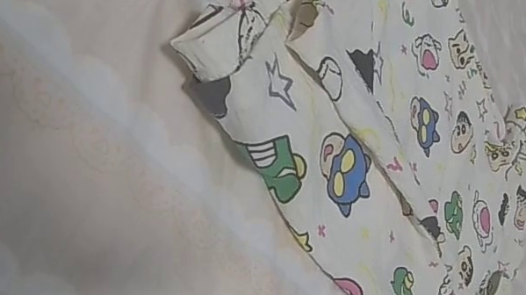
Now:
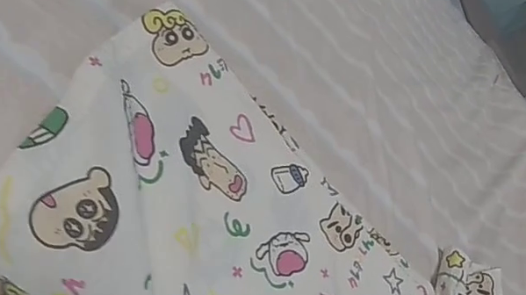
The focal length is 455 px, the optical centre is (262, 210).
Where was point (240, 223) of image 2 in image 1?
[409, 14]
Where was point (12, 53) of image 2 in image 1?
out of view
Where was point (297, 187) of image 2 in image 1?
[441, 5]
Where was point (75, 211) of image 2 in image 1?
out of view
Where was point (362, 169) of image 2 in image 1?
[476, 12]
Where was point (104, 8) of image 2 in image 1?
out of view
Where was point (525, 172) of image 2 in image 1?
out of view
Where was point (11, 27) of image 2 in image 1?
out of view
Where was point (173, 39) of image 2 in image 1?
out of view
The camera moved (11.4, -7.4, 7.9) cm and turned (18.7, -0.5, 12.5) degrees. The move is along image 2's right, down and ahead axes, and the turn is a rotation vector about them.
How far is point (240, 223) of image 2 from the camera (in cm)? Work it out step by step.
Match in image 1: (409, 14)
Lens distortion: too large to triangulate
Depth ≈ 30.3 cm
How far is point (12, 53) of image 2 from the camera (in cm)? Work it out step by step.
Match in image 1: out of view, so can't triangulate
Depth ≈ 22.4 cm
